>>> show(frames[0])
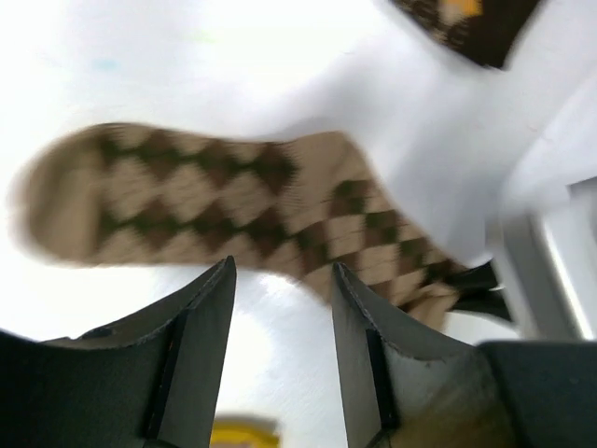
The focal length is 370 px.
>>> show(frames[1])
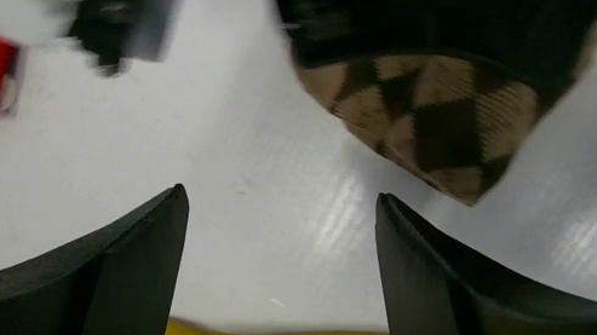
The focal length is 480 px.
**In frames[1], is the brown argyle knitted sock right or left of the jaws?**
right

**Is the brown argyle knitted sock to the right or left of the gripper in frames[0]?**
left

